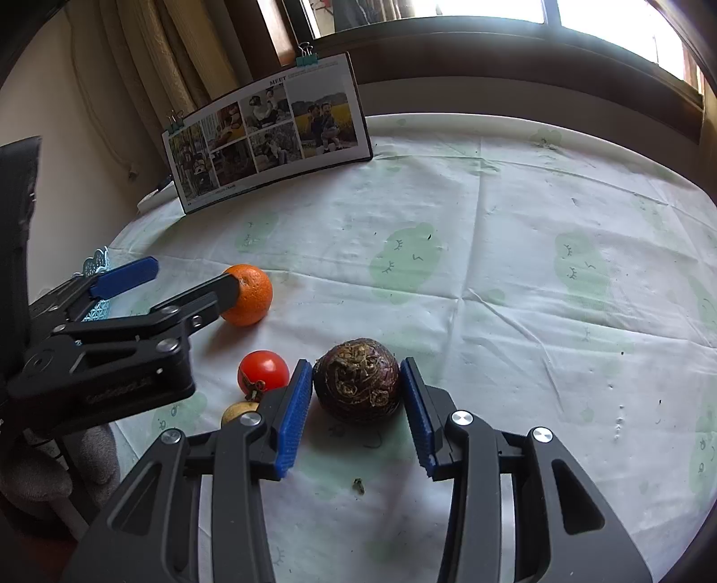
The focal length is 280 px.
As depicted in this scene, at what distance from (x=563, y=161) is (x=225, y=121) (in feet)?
1.37

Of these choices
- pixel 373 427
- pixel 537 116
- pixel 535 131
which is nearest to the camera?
pixel 373 427

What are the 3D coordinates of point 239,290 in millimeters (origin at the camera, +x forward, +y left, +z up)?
(139, 63, 3)

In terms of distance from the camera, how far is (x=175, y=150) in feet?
0.99

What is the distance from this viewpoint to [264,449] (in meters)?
0.07

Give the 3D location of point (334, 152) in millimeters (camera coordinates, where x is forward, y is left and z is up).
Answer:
(298, 26, 171)

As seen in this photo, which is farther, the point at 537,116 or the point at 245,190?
the point at 537,116

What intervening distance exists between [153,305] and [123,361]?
0.661 ft

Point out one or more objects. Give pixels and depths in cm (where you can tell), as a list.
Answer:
- small yellowish fruit [236,413]
- red tomato [263,369]: 12.3 cm
- dark wrinkled fruit [357,380]: 10.8 cm
- counter [516,278]: 14.5 cm

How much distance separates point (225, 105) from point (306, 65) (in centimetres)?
11.8

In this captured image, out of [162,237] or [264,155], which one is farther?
[162,237]

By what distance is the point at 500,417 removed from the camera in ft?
0.33

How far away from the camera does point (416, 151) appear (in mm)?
283

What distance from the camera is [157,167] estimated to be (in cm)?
70.8

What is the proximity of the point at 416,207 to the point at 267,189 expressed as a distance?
200 mm

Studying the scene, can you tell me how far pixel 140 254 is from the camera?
32.4 centimetres

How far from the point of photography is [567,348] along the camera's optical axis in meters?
0.11

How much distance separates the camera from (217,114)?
0.27 m
